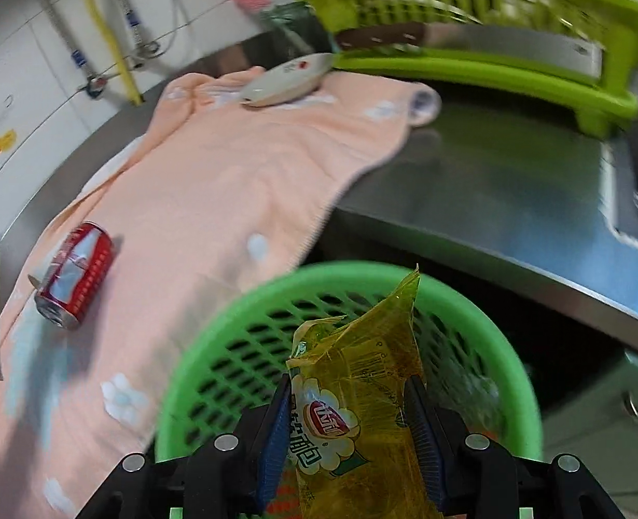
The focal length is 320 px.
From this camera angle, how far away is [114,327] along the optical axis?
9.68 inches

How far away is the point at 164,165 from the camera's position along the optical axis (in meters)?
0.457

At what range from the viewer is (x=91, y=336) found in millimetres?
253

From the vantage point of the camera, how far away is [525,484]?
0.170 ft

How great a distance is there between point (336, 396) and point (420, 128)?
288 millimetres

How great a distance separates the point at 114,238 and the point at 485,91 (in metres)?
0.516

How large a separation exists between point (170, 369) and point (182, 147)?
15.31 inches

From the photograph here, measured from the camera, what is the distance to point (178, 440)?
205 millimetres

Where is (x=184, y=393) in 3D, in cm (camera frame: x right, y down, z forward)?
(-11.2, 10.5, 22.8)

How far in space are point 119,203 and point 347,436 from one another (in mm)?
500

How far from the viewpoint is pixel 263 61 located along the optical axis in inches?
22.32

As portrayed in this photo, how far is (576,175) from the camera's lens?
0.675ft

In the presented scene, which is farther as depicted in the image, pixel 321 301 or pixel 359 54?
pixel 359 54

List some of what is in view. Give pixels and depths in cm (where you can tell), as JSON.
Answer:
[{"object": "yellow snack wrapper", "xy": [364, 417], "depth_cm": 11.2}, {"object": "green mesh basket", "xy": [224, 334]}, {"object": "lime green dish rack", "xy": [487, 73], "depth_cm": 25.7}, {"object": "steel counter", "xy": [479, 183], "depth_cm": 22.9}]

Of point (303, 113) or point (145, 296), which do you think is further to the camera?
point (303, 113)

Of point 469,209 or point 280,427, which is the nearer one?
point 280,427

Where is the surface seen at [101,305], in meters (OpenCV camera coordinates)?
(-0.229, 0.039, 0.276)

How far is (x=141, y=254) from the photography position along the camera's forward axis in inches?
11.94
